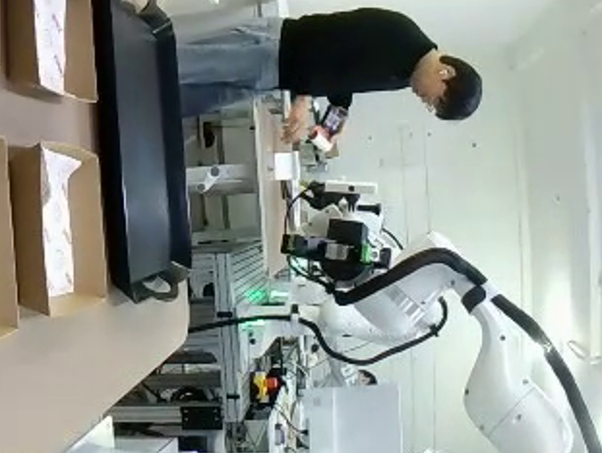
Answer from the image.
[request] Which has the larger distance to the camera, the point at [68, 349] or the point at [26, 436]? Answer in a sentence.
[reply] I'd go with the point at [68, 349].
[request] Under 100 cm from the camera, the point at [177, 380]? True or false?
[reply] False.
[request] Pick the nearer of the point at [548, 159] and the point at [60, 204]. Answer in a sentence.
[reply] The point at [60, 204] sits closer.
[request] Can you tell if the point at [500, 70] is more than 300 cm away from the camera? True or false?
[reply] True.
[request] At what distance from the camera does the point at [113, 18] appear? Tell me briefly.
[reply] About 80.5 cm.
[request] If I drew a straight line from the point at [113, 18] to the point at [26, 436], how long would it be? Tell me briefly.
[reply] Roughly 51.1 cm in a straight line.
